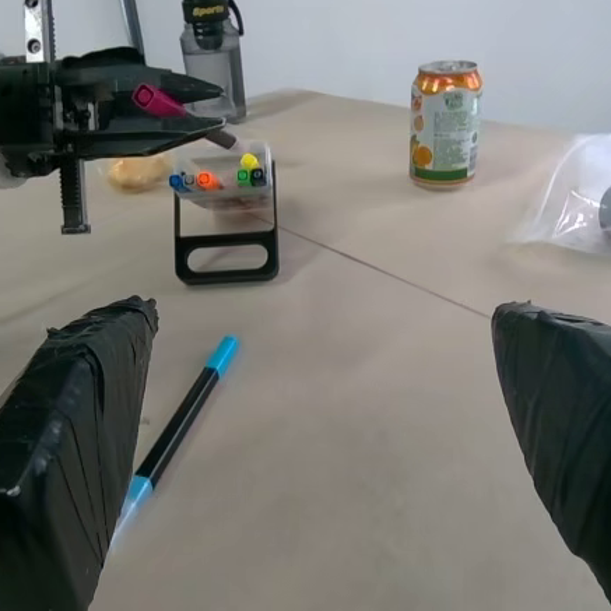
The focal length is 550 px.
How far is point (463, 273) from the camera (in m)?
0.389
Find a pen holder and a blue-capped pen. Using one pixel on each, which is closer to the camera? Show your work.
Pen holder: pixel (221, 181), depth: about 40.3 cm
Blue-capped pen: pixel (150, 471), depth: about 25.7 cm
Compare the depths: 25.7 < 40.3
Closer: blue-capped pen
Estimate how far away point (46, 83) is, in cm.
24.5
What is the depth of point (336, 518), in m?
0.232
